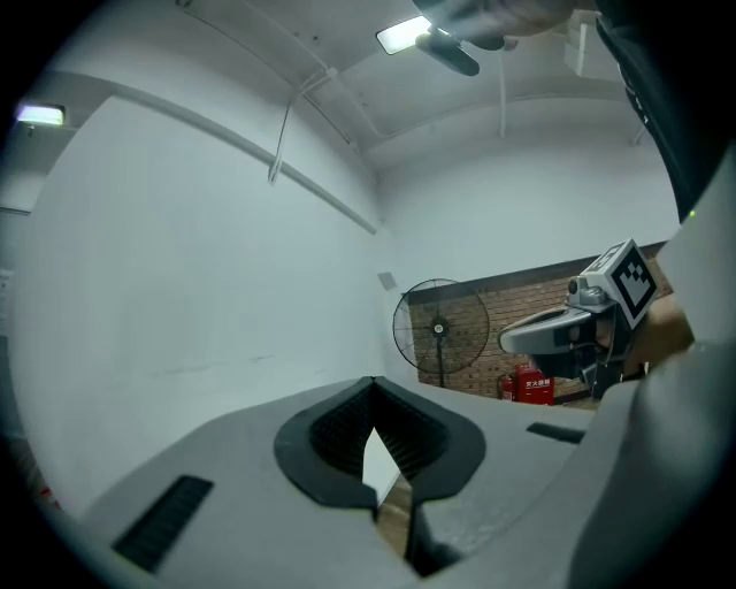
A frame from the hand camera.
Now find how far the standing fan at (439, 328) is from the surface at (389, 244). Tell me briefly. -> About 1.11 meters.
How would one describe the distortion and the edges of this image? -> Strong fisheye distortion with dark, vignetted corners.
Of the surface at (319, 237) and the surface at (347, 277), which lies nearer to the camera? Tell me briefly. -> The surface at (319, 237) is nearer the lens.
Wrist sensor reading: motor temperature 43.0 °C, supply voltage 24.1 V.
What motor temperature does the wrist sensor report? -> 43.0 °C
How far off is the surface at (464, 280) from whoever took this picture? Tell me briefly. -> The camera is 1.55 meters from the surface at (464, 280).
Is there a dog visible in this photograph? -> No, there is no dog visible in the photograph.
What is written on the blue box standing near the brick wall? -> The box is red, not blue; it bears white Chinese characters.
